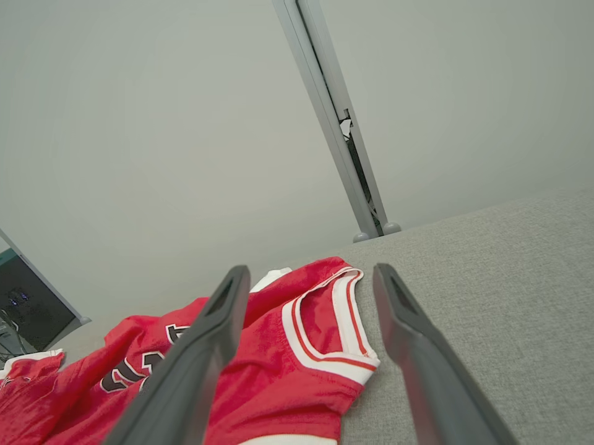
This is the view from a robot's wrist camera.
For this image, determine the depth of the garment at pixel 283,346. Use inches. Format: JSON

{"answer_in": 10.0}

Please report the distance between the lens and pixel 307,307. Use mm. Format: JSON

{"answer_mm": 292}

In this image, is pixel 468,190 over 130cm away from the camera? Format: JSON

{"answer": false}

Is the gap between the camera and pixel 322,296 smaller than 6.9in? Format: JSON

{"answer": false}

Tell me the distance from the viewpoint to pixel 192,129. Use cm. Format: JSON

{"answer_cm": 64.3}

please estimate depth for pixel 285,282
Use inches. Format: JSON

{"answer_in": 12.6}

